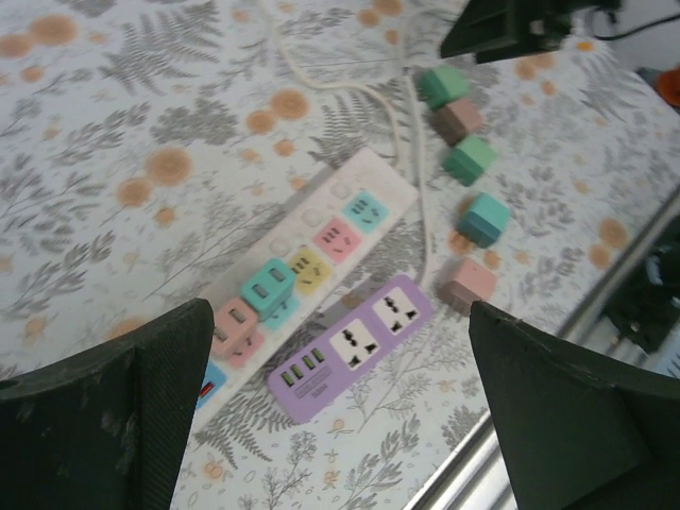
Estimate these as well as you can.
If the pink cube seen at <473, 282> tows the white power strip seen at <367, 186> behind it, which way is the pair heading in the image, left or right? right
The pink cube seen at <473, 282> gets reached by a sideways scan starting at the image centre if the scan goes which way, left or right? right
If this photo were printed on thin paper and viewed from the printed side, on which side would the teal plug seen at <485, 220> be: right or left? right
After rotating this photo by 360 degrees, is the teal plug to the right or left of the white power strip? right
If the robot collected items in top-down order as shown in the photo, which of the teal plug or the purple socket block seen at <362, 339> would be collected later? the purple socket block
